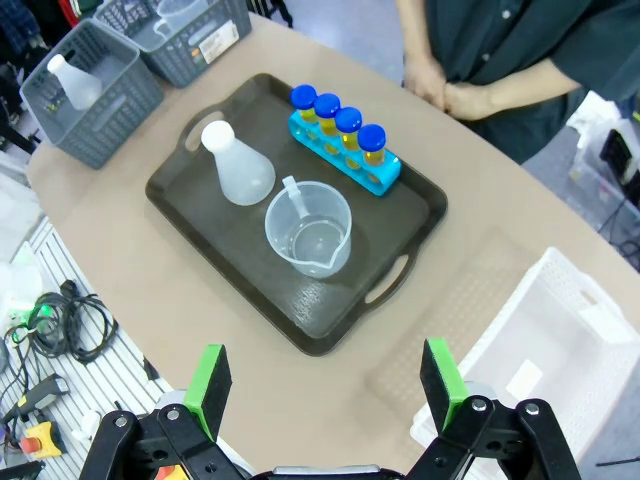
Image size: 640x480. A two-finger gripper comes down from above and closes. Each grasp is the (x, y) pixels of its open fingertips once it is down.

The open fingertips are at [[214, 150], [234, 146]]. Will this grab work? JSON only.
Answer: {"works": false, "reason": "too_narrow"}

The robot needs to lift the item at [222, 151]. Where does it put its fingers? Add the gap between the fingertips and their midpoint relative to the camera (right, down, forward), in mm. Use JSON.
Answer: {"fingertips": [[199, 153], [251, 144]], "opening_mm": 70, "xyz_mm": [-120, -122, 431]}

